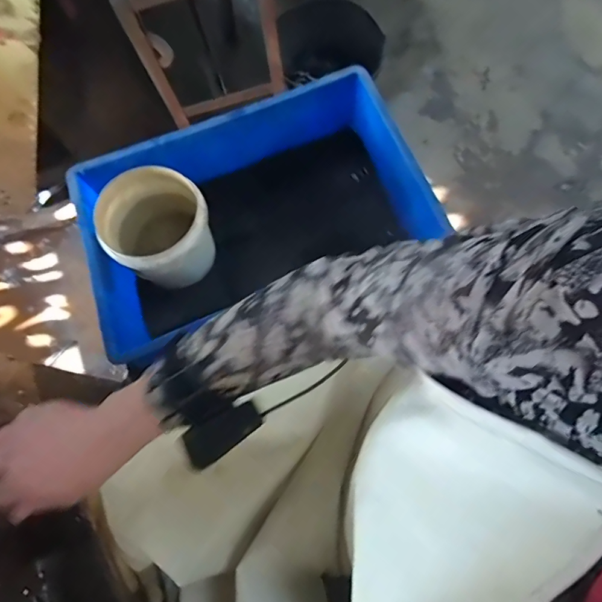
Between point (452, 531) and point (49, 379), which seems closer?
point (452, 531)

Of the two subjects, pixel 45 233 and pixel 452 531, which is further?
pixel 45 233

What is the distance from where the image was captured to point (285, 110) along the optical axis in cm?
70.8

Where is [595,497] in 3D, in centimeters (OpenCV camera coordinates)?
(11.4, 7.6, 16.4)

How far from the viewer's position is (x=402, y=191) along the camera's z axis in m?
0.678

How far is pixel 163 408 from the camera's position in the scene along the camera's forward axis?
34.7cm

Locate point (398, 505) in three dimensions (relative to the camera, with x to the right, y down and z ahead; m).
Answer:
(0.056, 0.119, 0.245)

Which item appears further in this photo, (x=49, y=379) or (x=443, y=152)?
(x=443, y=152)

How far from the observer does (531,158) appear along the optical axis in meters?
1.549

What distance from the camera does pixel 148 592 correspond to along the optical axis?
0.493 metres

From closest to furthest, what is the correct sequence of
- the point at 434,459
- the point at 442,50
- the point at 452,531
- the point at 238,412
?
the point at 452,531, the point at 434,459, the point at 238,412, the point at 442,50

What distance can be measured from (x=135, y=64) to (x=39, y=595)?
120.6 centimetres

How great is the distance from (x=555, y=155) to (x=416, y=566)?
1.771 metres

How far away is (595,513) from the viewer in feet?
0.535

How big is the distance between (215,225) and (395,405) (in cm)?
52.9

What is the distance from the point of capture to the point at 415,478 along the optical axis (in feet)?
0.797

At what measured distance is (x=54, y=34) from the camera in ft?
3.421

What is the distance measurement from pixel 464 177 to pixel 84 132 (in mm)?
1309

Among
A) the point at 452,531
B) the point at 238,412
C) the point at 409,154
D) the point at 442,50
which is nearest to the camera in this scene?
the point at 452,531

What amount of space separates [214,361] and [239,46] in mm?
1735

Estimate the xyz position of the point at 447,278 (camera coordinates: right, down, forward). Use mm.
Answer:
(78, -12, 224)

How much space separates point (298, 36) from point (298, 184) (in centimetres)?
174.5

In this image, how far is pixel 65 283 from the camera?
56.85 inches
